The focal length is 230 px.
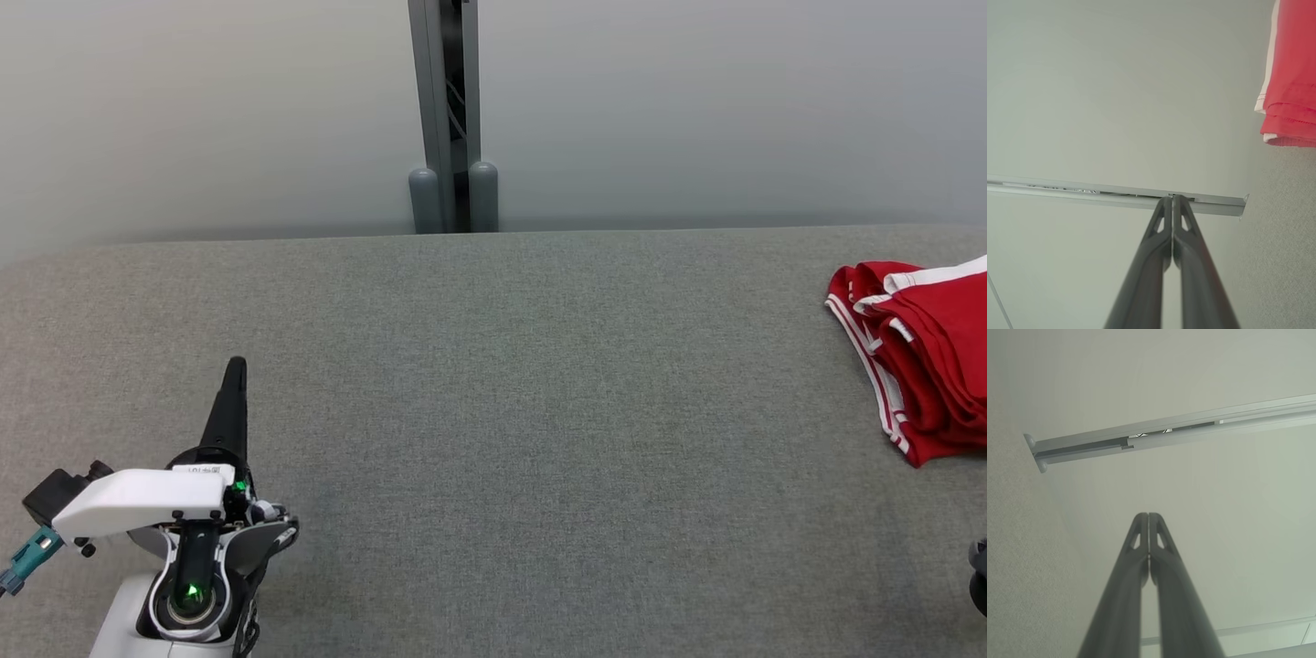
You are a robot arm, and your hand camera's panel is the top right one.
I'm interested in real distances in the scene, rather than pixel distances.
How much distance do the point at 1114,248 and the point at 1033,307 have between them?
48.4 cm

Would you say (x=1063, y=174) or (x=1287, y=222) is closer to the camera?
(x=1287, y=222)

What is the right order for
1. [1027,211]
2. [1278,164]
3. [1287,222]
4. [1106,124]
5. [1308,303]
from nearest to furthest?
1. [1308,303]
2. [1287,222]
3. [1278,164]
4. [1106,124]
5. [1027,211]

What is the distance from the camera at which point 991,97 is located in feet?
2.232

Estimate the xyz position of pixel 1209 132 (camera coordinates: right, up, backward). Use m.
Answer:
(0.172, 0.094, -0.667)

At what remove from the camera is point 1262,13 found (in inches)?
21.33

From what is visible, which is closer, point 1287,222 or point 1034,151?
point 1287,222

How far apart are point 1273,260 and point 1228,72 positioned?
503 millimetres

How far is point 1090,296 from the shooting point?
3.157 ft

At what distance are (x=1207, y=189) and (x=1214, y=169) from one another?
0.077m

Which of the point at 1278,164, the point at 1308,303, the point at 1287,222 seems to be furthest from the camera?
the point at 1278,164

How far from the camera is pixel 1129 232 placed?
819 millimetres

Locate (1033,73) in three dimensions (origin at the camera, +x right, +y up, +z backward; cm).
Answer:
(-31.4, 24.2, -64.5)

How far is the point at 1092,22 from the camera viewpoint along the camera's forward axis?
58.4cm

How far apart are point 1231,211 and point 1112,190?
1.384 feet

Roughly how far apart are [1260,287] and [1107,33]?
2.066 feet

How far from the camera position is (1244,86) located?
610 millimetres

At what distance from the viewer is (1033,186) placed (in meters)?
0.784

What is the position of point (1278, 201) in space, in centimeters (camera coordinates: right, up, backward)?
(15.3, -4.3, -25.7)

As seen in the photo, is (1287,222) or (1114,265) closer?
(1287,222)

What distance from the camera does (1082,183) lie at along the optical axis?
0.767 m

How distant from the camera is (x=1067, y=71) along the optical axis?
63.5 cm

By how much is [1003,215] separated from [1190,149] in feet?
2.250
